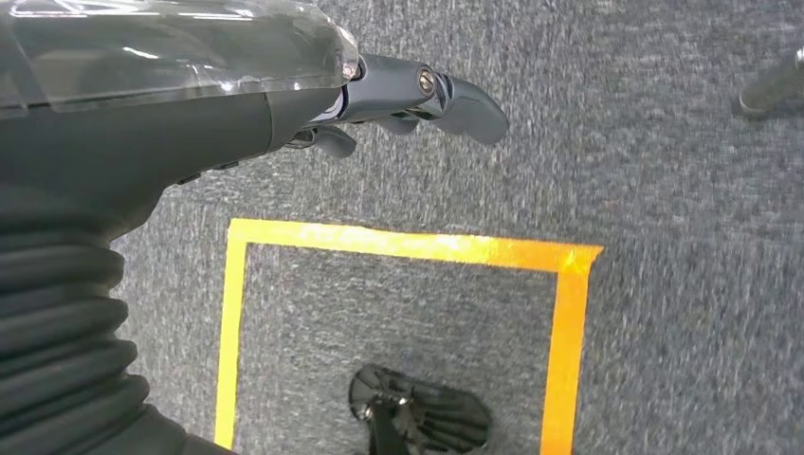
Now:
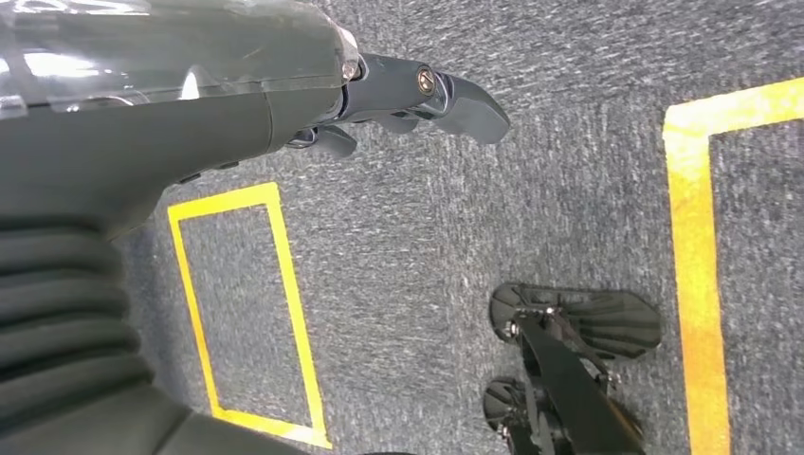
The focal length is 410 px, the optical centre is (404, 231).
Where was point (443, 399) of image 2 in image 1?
out of view
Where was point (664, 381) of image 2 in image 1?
out of view
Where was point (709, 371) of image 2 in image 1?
out of view
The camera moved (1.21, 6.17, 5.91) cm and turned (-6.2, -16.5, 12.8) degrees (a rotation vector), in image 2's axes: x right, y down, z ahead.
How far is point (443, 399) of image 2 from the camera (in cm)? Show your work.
Match in image 1: out of view, so can't triangulate
Estimated depth ≈ 83.6 cm
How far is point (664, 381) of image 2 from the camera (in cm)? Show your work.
Match in image 1: out of view, so can't triangulate
Estimated depth ≈ 62.9 cm
